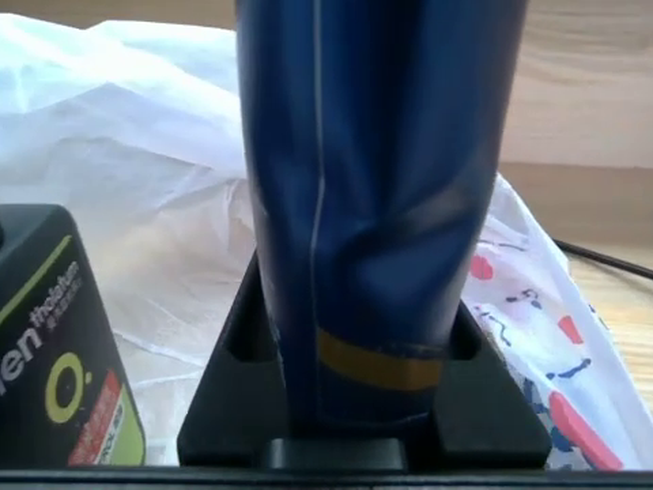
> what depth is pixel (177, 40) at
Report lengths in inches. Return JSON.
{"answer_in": 6.9}
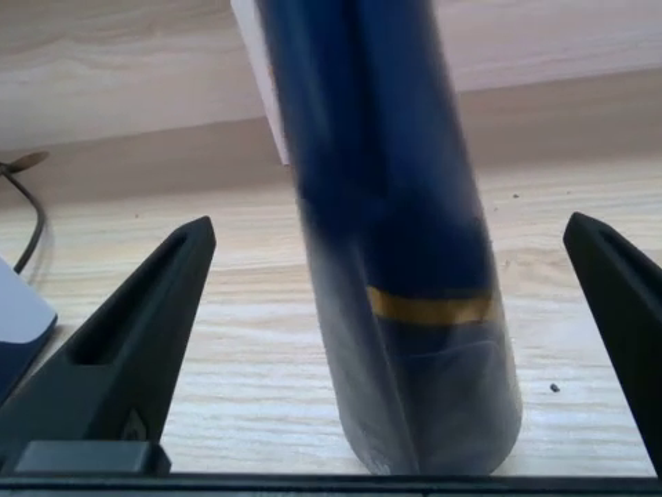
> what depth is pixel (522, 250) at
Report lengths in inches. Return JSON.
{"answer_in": 8.8}
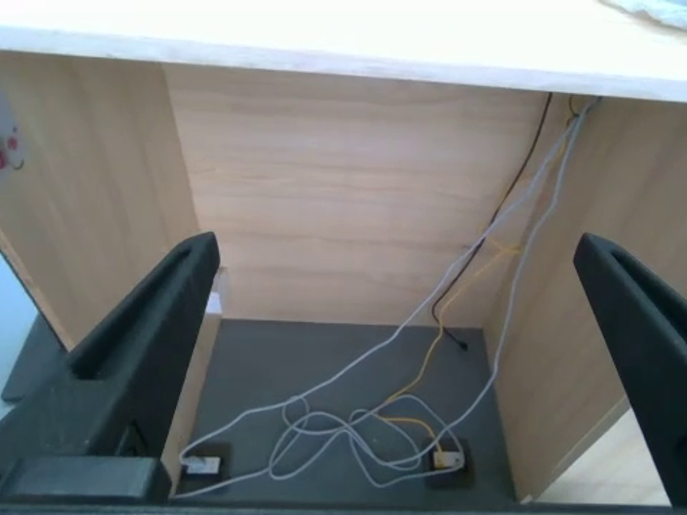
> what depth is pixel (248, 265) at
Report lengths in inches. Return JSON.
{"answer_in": 46.8}
